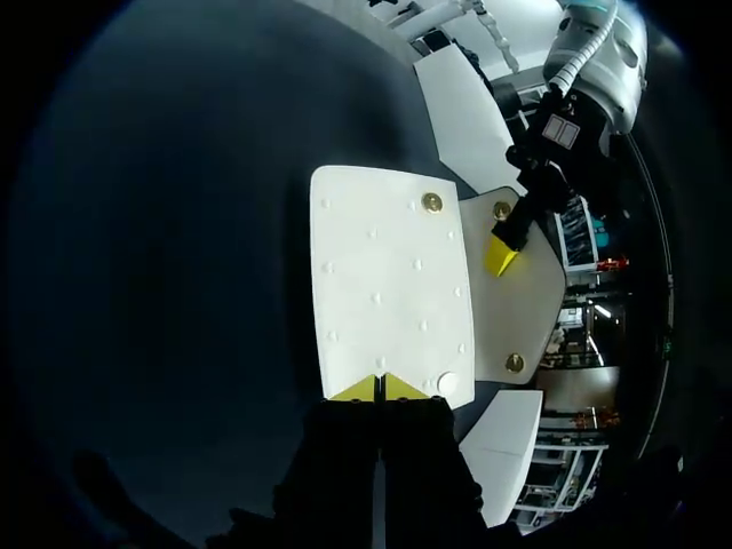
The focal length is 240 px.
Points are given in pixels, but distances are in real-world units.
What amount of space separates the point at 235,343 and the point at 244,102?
0.218m

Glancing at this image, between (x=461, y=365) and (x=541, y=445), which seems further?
(x=541, y=445)

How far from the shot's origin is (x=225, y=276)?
151 mm

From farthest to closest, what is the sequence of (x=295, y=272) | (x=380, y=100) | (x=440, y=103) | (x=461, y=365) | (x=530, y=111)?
(x=530, y=111), (x=440, y=103), (x=380, y=100), (x=295, y=272), (x=461, y=365)

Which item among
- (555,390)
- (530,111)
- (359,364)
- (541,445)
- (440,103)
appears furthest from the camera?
(555,390)

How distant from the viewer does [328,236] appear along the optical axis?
0.499 feet

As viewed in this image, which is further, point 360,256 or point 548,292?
point 548,292

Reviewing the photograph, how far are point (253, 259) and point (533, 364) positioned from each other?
263 mm

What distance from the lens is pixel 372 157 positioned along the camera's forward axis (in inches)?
11.17

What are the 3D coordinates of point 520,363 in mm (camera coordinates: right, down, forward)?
(140, 77, 197)

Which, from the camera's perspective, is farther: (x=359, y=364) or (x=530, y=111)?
(x=530, y=111)

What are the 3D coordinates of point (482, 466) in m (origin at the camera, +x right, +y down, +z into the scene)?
(0.214, 0.373, 0.356)

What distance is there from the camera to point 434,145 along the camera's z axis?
433mm

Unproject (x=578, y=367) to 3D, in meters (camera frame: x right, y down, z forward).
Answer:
(2.942, 1.231, 2.477)

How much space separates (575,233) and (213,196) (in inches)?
106.35

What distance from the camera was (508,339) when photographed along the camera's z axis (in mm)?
208

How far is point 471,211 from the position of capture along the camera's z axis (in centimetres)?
23.0

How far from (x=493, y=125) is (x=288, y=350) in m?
0.496

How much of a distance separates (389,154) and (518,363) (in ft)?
1.015

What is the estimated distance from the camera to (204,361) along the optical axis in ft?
0.427

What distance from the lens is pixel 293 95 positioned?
197mm

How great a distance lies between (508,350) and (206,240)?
278mm

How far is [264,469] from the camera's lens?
14.3 cm
